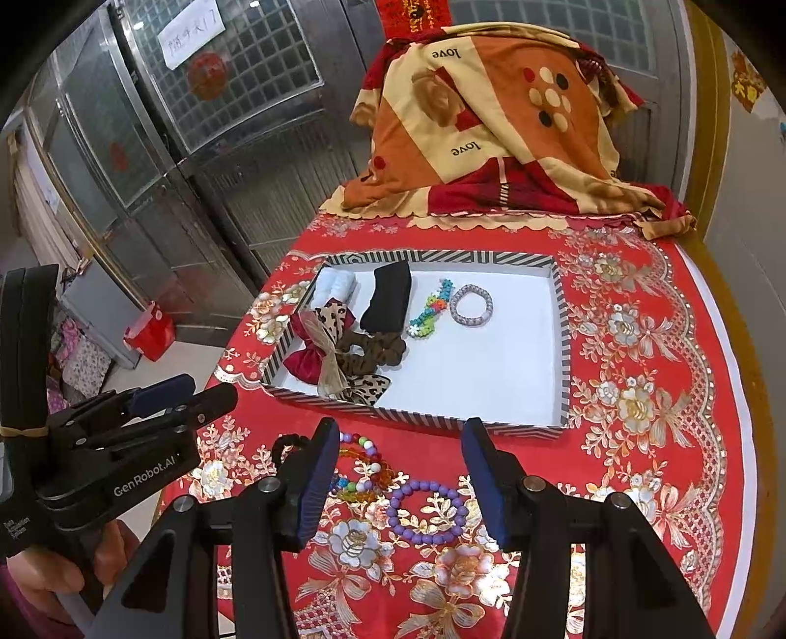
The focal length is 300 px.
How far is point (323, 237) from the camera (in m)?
0.561
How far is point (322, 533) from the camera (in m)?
0.250
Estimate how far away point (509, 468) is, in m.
0.088
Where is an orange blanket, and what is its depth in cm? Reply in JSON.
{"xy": [487, 118], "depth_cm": 43.4}
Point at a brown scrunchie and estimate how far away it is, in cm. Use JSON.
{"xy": [383, 349], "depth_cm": 33.7}
